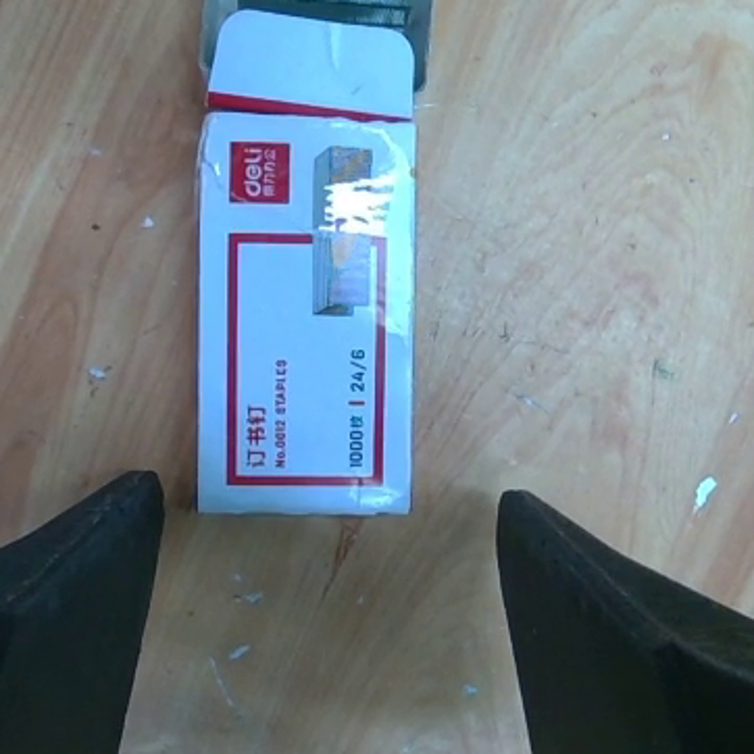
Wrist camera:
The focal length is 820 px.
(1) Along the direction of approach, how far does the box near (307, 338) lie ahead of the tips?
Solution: 1.5 cm.
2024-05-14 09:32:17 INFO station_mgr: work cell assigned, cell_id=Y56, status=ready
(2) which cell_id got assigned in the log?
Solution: Y56
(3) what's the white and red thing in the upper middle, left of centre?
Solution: It's a Deli-branded box of 24/6 staples with its flap open.
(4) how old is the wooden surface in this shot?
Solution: Can't tell from the photo.
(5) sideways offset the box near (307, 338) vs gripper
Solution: Left: 0.3 cm.
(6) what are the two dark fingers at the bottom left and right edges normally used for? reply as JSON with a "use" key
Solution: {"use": "gripping and holding objects"}
